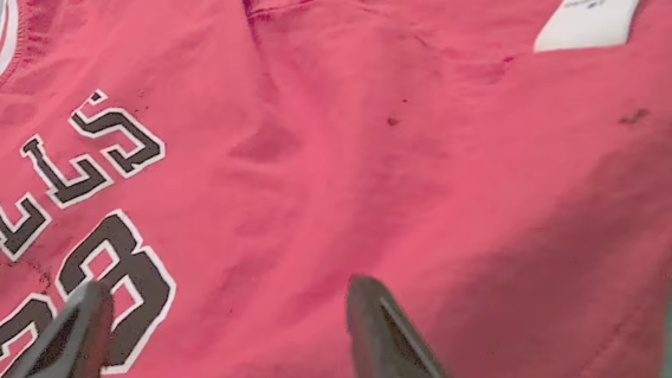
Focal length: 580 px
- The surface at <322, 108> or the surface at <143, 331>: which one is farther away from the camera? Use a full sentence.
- Seen from the camera, of the surface at <322, 108> and the surface at <143, 331> the further one is the surface at <322, 108>.
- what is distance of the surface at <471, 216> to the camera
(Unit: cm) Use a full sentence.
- Seen from the camera, the surface at <471, 216> lies at a depth of 16.5 cm.
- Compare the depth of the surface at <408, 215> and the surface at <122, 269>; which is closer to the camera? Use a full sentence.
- The surface at <408, 215> and the surface at <122, 269> differ in depth, and the closer of them is the surface at <408, 215>.
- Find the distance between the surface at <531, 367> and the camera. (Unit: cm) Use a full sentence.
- The camera sees the surface at <531, 367> at a depth of 15.3 cm.
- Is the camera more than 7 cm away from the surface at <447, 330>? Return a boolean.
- true
